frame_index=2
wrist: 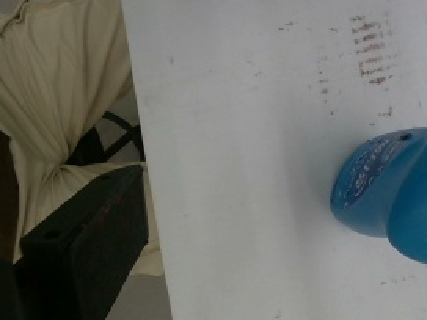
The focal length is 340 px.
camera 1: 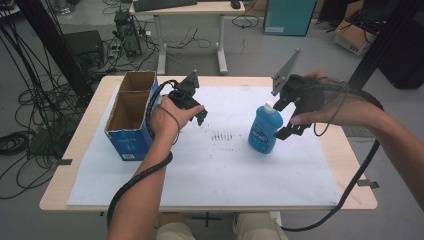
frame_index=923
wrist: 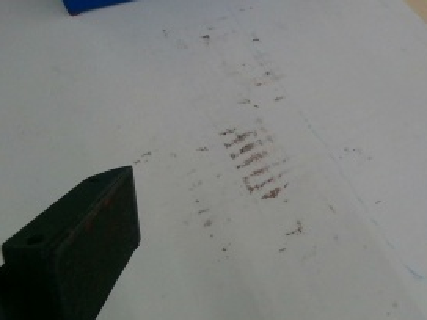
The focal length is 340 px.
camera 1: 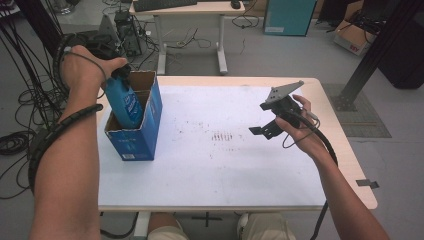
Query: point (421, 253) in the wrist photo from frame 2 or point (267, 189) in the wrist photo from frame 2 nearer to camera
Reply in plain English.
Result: In the comparison between point (421, 253) in the wrist photo from frame 2 and point (267, 189) in the wrist photo from frame 2, the closer to the camera is point (421, 253) in the wrist photo from frame 2.
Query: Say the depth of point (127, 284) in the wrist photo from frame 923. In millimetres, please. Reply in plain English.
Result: Point (127, 284) in the wrist photo from frame 923 appears at a camera distance of 232mm.
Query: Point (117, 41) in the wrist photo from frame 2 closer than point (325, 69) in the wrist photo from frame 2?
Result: Nope
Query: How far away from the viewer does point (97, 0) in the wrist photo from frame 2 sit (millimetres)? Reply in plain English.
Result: The estimated depth of point (97, 0) in the wrist photo from frame 2 from the camera is 482mm.
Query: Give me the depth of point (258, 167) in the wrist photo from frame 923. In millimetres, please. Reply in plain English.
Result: Along the camera's viewing axis, point (258, 167) in the wrist photo from frame 923 is 275mm out.
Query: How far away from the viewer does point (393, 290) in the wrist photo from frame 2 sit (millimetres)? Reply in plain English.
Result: The distance from the camera to point (393, 290) in the wrist photo from frame 2 is 307mm.
